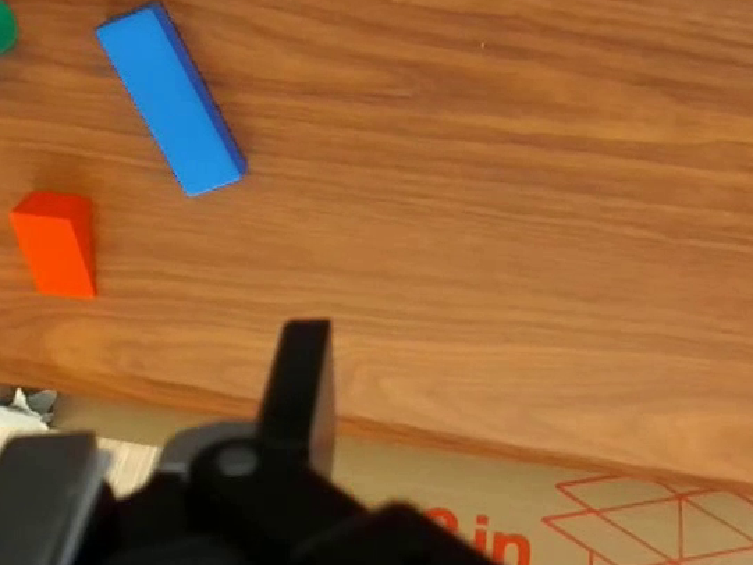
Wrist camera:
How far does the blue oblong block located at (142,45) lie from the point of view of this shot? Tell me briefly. The range from the camera to the blue oblong block located at (142,45) is 462mm.
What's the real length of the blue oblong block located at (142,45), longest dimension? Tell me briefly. The overall length of the blue oblong block located at (142,45) works out to 89mm.
